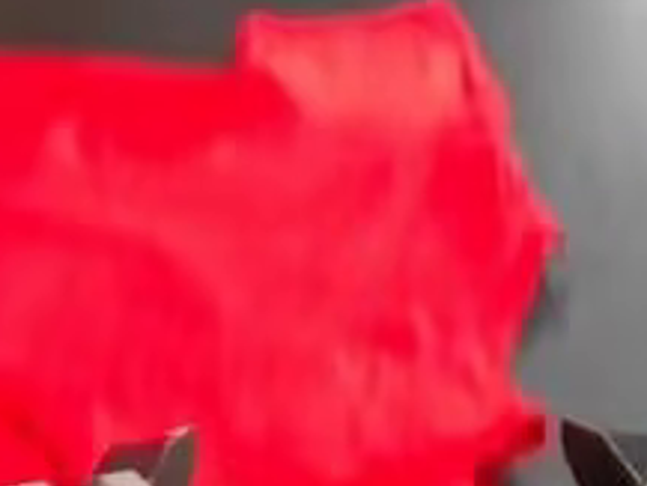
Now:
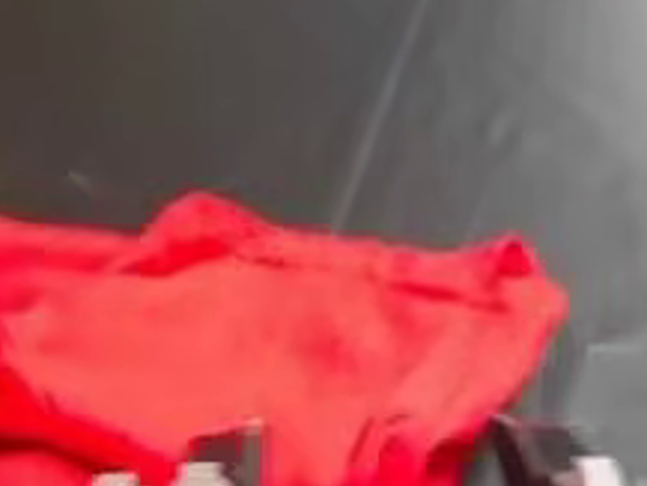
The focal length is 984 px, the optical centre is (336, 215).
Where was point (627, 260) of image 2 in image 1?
[605, 229]
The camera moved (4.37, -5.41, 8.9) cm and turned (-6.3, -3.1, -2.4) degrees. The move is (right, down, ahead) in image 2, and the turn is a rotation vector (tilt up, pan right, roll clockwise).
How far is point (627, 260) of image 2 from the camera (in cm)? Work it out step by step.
Same point in image 1: (605, 229)
Lens distortion: small
With the camera's turn undone = (605, 229) rotated by (6.3, 3.1, 2.4) degrees = (666, 133)
Shift in y = 133 - 260 = -127 px
Pixels from centre = 133 - 215 = -82 px
Depth = (focal length * move down - pixels from centre * move ahead) / shift = (984 * (-5.41) - (-82) * 8.9) / (-127) = (-5323.44 - (-729.8)) / (-127) = -4593.64 / (-127) = 36.2 cm
